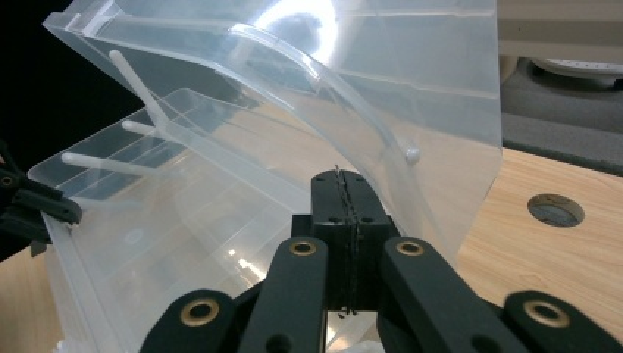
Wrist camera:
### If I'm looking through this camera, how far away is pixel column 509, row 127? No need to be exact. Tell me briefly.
56 in from the camera.

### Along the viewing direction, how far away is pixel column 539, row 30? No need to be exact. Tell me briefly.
44 in.

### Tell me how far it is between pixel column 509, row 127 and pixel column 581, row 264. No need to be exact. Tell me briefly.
~52 in

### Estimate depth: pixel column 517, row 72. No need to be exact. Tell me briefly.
It's about 68 in away.

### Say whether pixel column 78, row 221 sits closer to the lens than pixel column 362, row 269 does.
no

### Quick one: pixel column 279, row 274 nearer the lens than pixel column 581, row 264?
yes

